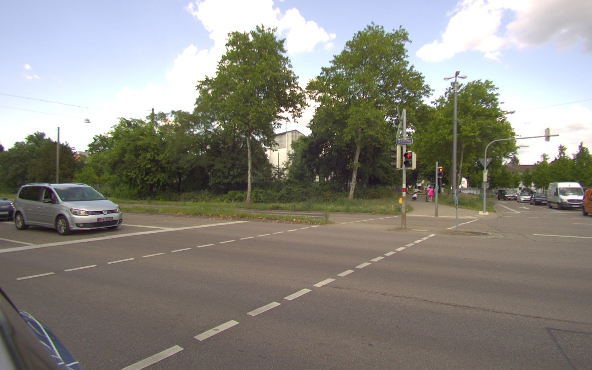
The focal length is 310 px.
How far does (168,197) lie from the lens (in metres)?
32.8

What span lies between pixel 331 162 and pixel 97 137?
5849 cm

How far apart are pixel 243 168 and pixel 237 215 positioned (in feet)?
55.5

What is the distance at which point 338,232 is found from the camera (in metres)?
10.2

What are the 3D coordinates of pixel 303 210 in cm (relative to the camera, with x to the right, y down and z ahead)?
(89, 183, 2173)

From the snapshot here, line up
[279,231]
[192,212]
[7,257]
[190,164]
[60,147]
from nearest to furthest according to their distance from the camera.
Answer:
[7,257]
[279,231]
[192,212]
[190,164]
[60,147]

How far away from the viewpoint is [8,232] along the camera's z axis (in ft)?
34.6

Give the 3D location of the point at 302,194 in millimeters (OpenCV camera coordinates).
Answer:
(1104, 988, 29488)

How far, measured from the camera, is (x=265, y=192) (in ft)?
98.6

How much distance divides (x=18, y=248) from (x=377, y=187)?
33588 millimetres

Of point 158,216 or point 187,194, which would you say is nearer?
point 158,216

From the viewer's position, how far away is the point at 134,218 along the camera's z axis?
14.9m

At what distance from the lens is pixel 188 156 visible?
2891 cm

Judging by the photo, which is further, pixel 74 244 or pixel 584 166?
pixel 584 166

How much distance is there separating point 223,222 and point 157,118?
1079 inches

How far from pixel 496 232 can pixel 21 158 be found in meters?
71.2

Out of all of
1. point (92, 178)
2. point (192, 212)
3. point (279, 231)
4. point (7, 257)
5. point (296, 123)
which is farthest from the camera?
point (92, 178)

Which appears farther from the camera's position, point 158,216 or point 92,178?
point 92,178

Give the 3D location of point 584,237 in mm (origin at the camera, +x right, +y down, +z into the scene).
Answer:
(8950, 1602, 9382)

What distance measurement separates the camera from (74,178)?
54247 millimetres

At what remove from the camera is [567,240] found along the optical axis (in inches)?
346

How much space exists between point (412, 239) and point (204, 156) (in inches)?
912

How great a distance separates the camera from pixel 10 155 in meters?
54.5
